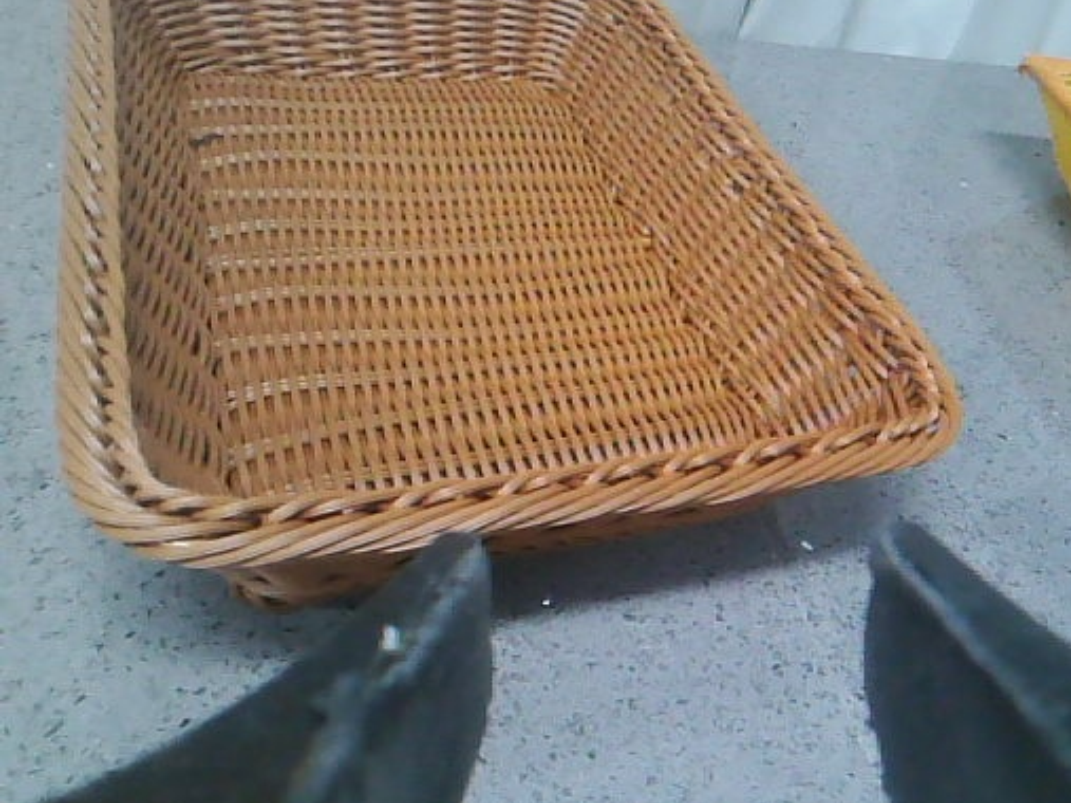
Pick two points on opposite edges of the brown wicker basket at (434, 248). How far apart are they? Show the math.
Real span ≈ 24.5 cm
Edges: (61, 255), (878, 283)
Apparent span = √((878 − 61)² + (283 − 255)²) = 817 px
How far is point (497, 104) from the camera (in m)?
0.494
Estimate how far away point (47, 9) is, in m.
0.484
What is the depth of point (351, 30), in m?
0.479
